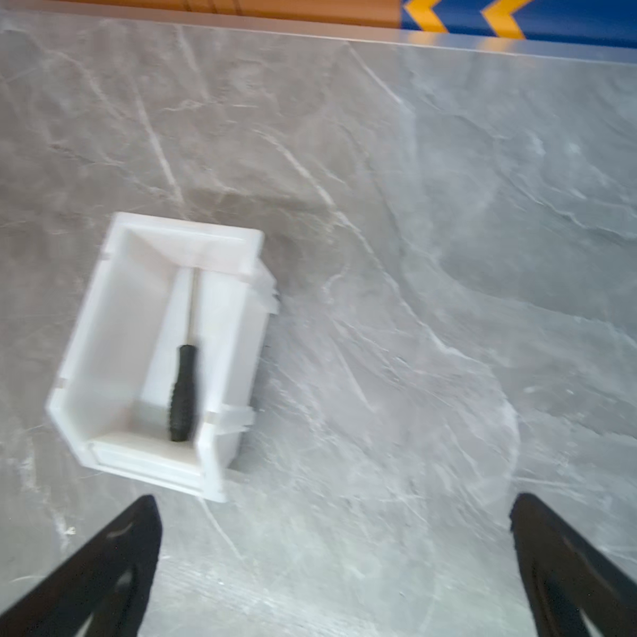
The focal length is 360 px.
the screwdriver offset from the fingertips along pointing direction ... 179 mm.
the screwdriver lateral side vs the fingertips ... Left.
